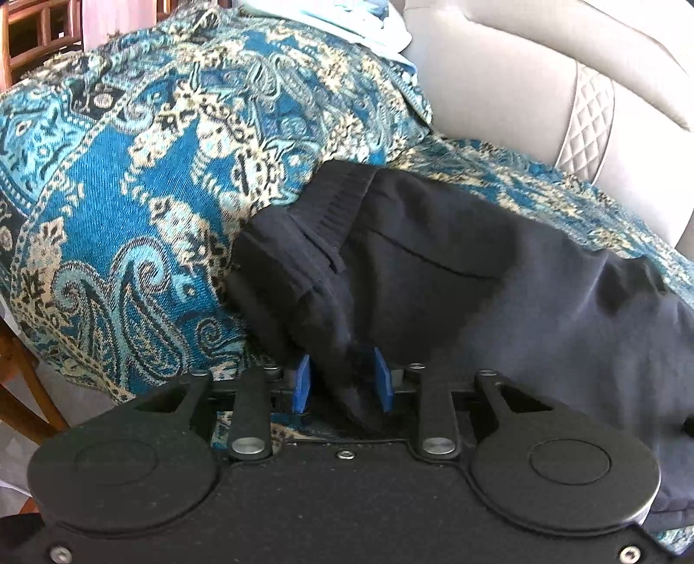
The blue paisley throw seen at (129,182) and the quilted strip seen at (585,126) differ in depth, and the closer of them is the blue paisley throw.
